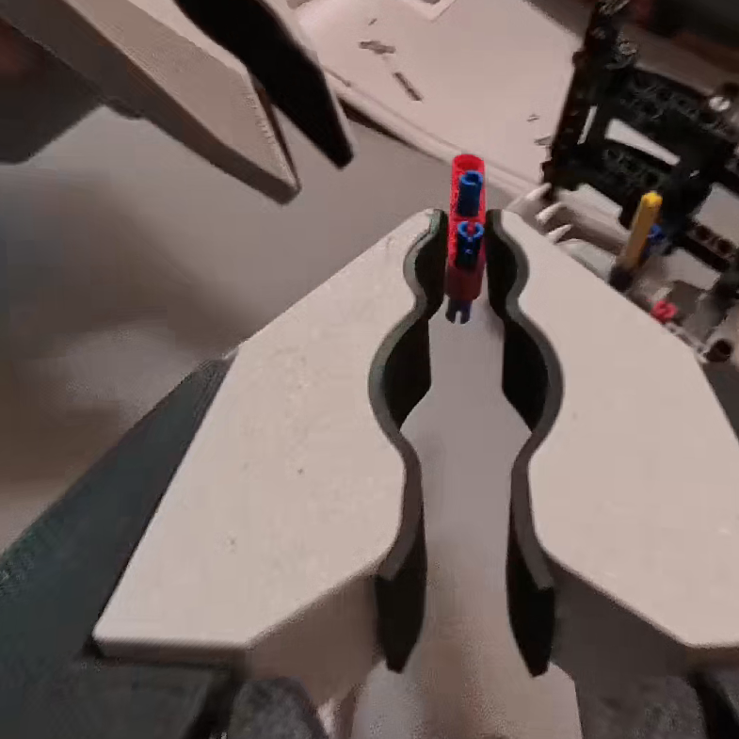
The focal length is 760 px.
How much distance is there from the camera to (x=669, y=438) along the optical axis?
0.081 metres

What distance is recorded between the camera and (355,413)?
3.48 inches

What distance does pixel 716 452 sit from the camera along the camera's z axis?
0.079 meters

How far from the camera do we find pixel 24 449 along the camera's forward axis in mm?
200

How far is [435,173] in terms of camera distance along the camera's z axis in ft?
0.909

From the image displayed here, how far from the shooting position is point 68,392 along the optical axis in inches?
8.28

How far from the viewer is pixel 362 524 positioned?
3.01 inches

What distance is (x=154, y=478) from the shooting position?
0.083 m
